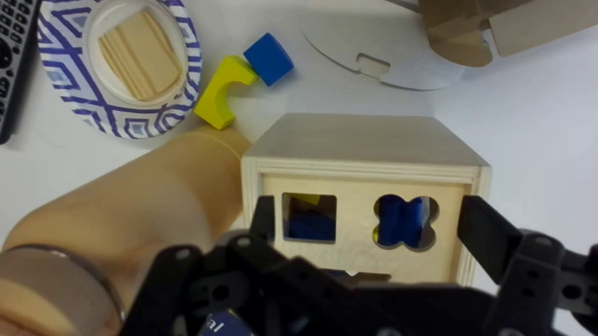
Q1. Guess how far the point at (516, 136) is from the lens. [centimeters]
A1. around 31.2 cm

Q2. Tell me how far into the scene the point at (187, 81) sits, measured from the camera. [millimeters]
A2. around 293 mm

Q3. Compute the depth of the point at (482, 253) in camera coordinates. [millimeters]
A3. around 141 mm

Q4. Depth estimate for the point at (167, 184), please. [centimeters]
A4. around 21.4 cm

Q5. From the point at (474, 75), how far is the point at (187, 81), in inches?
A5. around 9.8 in

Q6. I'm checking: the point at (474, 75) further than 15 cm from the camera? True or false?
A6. true

